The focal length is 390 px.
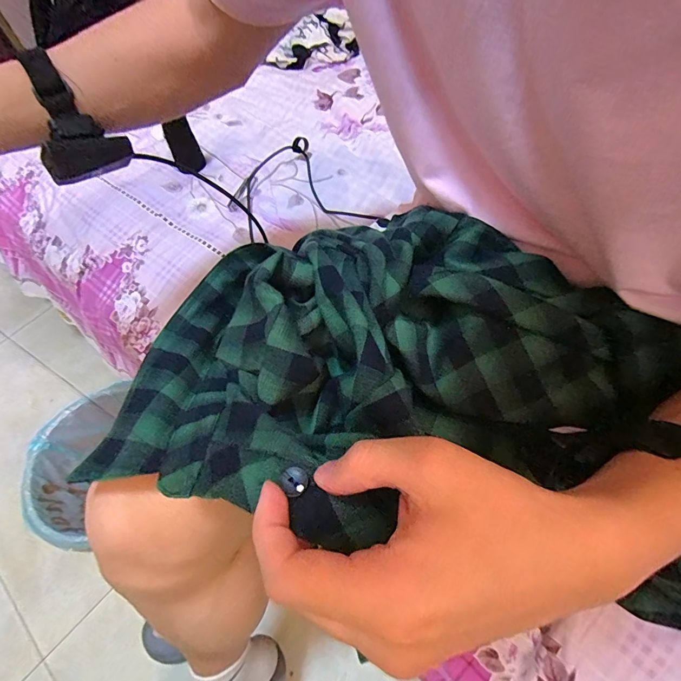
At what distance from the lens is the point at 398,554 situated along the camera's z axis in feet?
0.442

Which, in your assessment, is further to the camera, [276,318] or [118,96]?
[118,96]

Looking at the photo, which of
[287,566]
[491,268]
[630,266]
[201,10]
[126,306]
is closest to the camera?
[287,566]

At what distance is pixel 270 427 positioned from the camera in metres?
0.216

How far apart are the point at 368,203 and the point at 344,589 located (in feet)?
1.958

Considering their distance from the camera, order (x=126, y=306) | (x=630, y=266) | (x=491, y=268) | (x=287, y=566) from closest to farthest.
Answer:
(x=287, y=566)
(x=630, y=266)
(x=491, y=268)
(x=126, y=306)

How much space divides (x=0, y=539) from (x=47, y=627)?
239 millimetres

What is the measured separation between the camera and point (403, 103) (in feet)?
0.993

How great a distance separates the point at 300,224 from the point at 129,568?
1.665 feet

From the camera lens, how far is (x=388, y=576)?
0.429 feet

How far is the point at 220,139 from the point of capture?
775mm

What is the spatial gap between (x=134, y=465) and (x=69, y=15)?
2136mm

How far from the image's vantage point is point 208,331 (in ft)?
1.075

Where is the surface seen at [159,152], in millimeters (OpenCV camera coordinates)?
(-368, -382, 788)

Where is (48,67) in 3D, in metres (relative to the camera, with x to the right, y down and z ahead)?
(-0.244, -0.228, 0.324)

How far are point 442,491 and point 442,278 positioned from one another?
7.20 inches

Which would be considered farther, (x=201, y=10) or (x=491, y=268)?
(x=201, y=10)

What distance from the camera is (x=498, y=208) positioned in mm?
322

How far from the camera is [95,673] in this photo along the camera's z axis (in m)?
0.698

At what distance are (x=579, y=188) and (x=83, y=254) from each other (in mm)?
722

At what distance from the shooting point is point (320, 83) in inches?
33.43

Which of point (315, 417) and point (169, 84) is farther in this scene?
point (169, 84)

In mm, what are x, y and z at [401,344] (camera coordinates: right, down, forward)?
(46, 3, 294)
